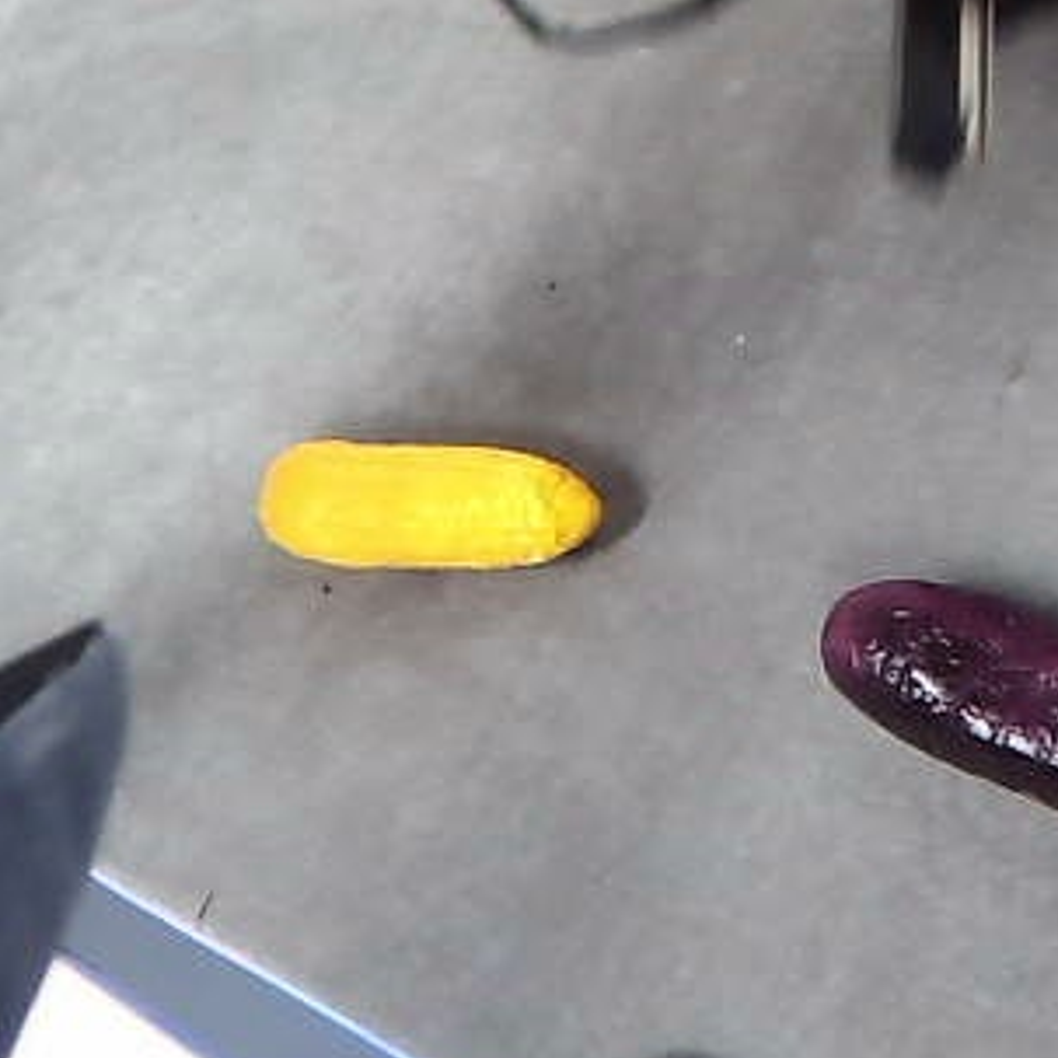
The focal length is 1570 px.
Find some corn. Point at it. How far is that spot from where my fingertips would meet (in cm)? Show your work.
Where the fingertips would meet: pixel (665, 658), depth ~ 13.4 cm
Corn: pixel (340, 501), depth ~ 53.0 cm
Forward = object depth - fingertip depth = 53.0 - 13.4 = 39.6 cm
Right of the fingertips ~ -11.0 cm
Down from the fingertips ~ 2.4 cm
Distance = sqrt(forward**2 + right**2 + down**2) = sqrt(39.6**2 + (-11.0)**2 + 2.4**2) = 41.2 cm
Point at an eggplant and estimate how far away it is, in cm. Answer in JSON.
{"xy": [982, 682], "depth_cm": 40.3}
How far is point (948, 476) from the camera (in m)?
0.48
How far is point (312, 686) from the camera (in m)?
0.55
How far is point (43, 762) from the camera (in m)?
0.11
